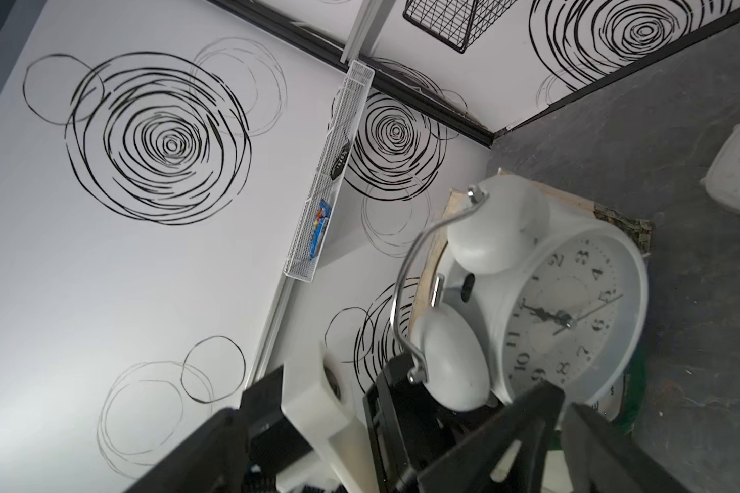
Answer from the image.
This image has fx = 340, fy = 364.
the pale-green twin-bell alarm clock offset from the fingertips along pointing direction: 8 cm.
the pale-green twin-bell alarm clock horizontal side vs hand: Right.
